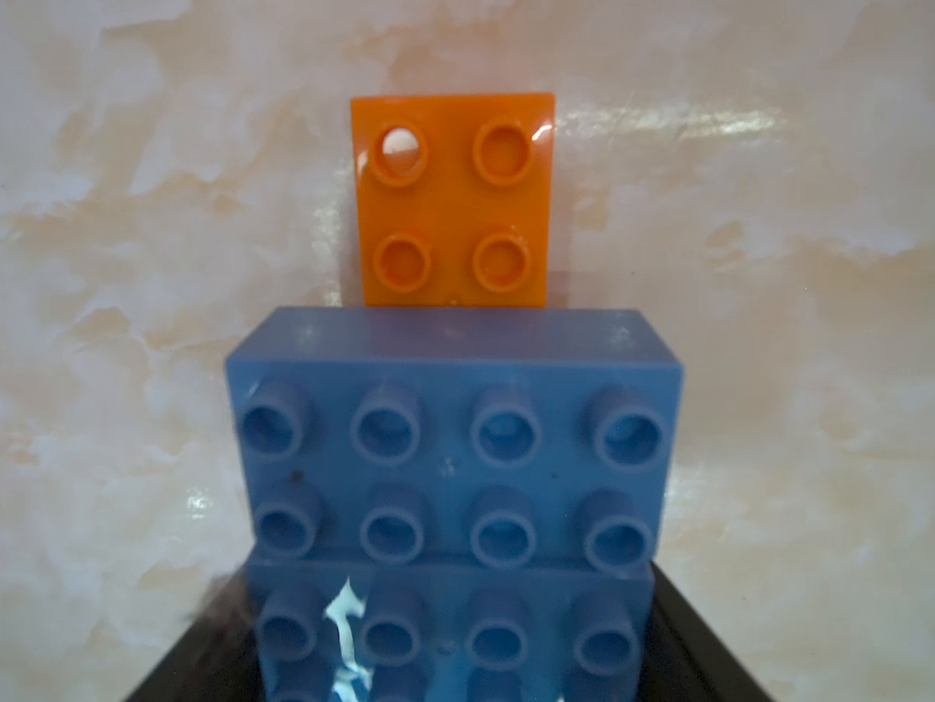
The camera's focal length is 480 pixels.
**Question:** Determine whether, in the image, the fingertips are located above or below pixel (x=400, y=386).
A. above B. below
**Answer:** B

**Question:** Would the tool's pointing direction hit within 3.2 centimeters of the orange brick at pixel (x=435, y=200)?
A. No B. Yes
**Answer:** A

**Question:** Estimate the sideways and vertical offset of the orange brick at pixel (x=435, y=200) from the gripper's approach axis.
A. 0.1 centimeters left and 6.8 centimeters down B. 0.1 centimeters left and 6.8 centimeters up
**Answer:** B

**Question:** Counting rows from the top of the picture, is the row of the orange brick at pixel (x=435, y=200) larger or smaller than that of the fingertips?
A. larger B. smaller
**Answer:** B

